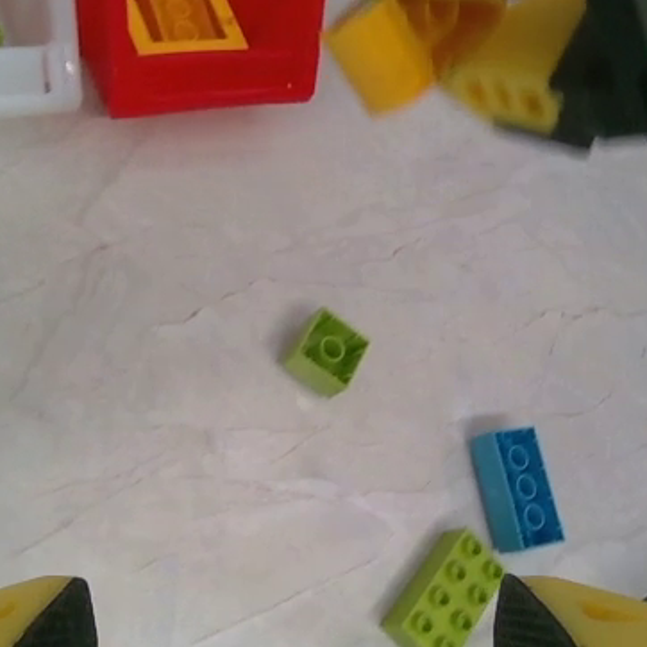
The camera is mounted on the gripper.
[request] Where's the blue brick at 517,485 relative to the claw, left or right?
[reply] right
[request] Where's the green brick at 442,599 relative to the claw, left or right?
[reply] right
[request] In the direction the gripper is pointing, how far off is the green brick at 442,599? Answer in mm. Leave out the unit.
[reply] 180
